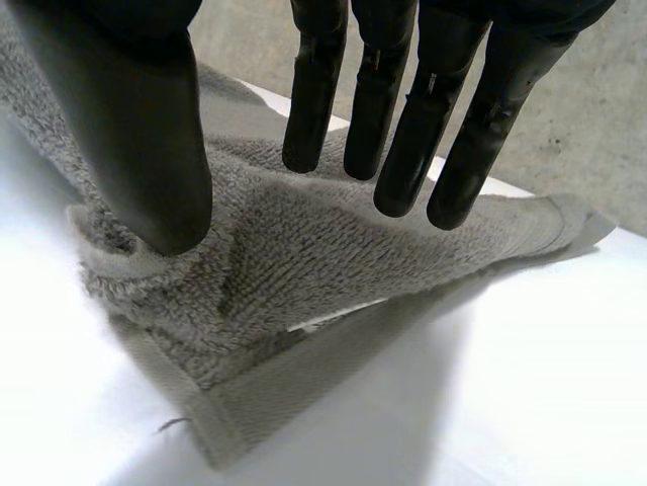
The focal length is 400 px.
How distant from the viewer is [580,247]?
1.333 feet

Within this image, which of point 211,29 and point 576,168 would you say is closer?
point 576,168

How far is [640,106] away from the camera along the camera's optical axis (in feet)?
1.619

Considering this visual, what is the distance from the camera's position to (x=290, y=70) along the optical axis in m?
0.725

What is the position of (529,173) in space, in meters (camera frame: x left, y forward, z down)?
(-0.304, 0.575, -0.096)

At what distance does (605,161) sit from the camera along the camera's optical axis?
526 millimetres

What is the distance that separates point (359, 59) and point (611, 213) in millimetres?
439

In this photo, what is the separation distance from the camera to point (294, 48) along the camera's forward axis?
2.325 feet

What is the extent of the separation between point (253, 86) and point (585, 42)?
54.0 cm

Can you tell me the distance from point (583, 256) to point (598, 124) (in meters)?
0.231

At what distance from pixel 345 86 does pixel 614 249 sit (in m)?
0.462

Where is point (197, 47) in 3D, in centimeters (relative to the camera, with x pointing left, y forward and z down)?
(25.3, 81.9, -39.8)

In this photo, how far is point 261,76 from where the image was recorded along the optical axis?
2.490ft

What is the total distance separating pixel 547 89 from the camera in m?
0.537

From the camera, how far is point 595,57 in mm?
502

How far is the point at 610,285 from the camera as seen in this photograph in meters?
0.355

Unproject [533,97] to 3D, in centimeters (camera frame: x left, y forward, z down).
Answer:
(-29.5, 54.7, -19.7)

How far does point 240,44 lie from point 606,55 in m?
0.598

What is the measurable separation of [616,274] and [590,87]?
0.909ft

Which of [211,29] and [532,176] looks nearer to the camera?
[532,176]
